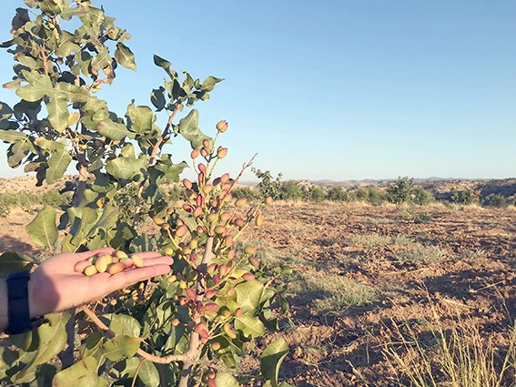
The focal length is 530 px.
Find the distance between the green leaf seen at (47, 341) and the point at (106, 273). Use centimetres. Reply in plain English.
The point at (106, 273) lies at a distance from the green leaf seen at (47, 341) of about 9.1 centimetres.
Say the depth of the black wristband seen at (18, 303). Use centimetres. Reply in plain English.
From where the picture was taken, the black wristband seen at (18, 303) is about 55.2 centimetres away.
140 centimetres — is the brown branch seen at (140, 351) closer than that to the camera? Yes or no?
Yes.
